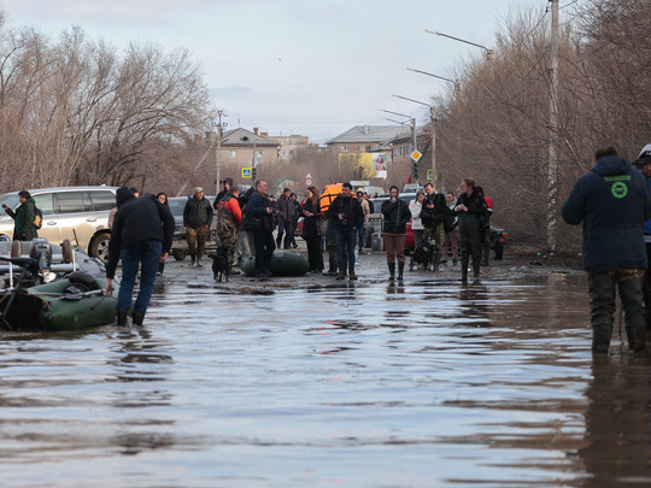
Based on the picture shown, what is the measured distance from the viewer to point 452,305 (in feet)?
60.0

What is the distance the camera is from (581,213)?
11.5 metres

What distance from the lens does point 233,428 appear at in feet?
25.9

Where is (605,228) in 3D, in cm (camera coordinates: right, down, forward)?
(243, -14, 1143)

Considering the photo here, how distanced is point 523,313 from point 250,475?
10652 mm

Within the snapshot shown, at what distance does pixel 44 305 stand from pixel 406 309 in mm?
5447

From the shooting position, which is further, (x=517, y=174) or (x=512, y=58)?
(x=512, y=58)

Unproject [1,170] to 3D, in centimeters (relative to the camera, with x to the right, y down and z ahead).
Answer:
(-1011, -230, 4076)

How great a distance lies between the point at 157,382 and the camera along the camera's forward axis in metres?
10.0

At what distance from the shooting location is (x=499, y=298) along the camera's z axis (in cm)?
1976

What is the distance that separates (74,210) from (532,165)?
11.8 meters

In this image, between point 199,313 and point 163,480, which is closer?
point 163,480

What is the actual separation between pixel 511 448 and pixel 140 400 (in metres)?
2.96

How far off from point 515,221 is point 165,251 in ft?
98.5

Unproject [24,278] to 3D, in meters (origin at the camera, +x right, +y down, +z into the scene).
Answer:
(-3.50, 0.41, 15.19)

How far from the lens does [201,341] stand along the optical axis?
13.3 metres

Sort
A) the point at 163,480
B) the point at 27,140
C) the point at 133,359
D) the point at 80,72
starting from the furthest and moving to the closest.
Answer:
the point at 80,72
the point at 27,140
the point at 133,359
the point at 163,480

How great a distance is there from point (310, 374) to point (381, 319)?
17.7 ft

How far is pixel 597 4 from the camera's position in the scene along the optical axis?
80.4ft

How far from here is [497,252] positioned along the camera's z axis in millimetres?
34353

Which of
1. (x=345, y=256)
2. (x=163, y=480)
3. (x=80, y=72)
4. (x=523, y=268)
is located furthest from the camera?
(x=80, y=72)

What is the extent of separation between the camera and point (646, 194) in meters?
11.6
